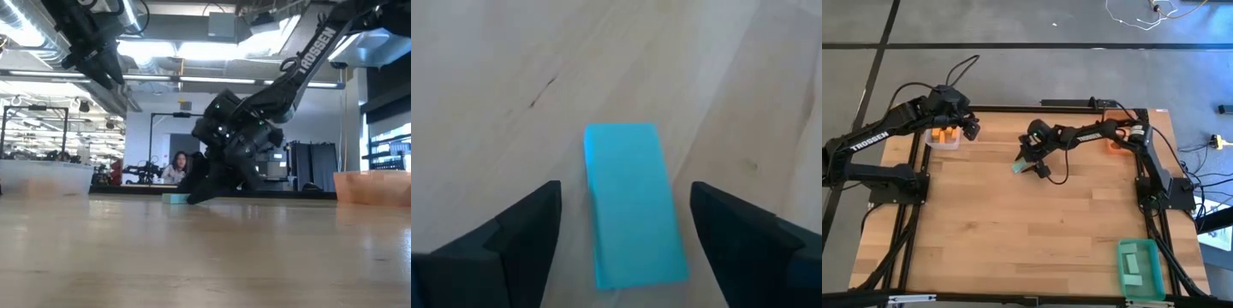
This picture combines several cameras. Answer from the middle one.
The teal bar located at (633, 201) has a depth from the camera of 10.3 centimeters.
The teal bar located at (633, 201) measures 3.1 centimeters across.
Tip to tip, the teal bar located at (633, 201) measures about 6.1 centimeters.
